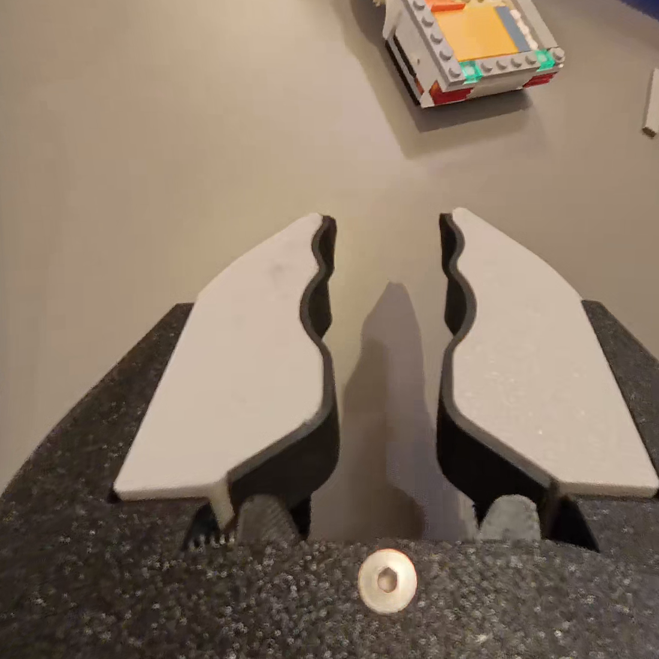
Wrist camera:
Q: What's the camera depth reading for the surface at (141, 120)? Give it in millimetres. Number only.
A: 161
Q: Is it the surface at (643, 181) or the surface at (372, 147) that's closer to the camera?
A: surface at (372, 147)
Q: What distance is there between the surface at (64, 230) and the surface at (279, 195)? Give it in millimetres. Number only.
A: 65
